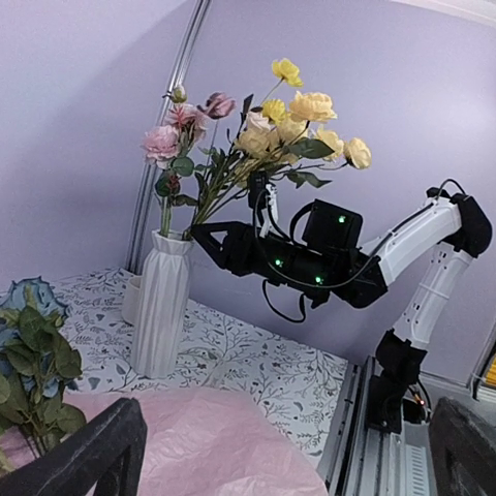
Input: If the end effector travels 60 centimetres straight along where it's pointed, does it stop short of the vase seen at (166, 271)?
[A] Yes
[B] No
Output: [B] No
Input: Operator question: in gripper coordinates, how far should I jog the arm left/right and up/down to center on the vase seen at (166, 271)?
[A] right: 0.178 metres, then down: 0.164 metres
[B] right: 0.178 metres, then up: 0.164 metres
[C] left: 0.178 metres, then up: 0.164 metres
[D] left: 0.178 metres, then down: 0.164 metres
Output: [D] left: 0.178 metres, then down: 0.164 metres
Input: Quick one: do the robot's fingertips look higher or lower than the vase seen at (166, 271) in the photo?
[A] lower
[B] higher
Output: [A] lower
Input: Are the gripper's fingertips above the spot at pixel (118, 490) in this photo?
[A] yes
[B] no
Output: [A] yes
